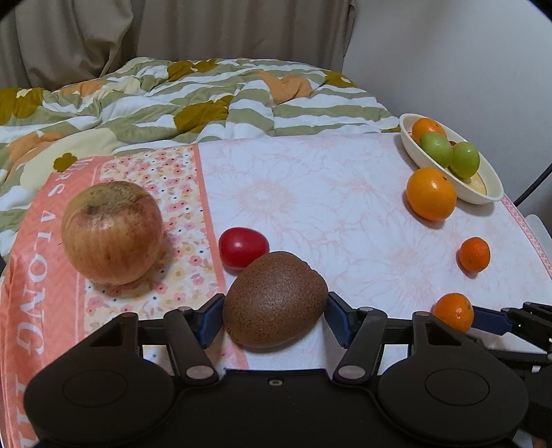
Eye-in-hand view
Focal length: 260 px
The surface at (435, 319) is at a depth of 8.8 cm.
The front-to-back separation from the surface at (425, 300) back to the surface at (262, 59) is 96.2 cm.
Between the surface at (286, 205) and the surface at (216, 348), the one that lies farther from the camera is the surface at (286, 205).
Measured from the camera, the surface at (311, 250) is 20.0 cm away.
